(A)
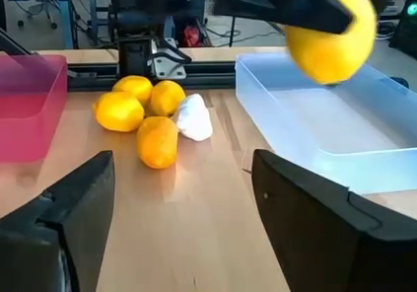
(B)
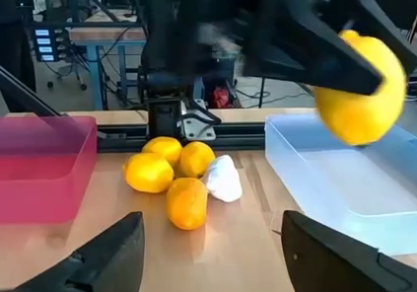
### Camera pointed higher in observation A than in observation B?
No

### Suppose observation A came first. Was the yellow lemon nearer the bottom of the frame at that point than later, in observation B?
No

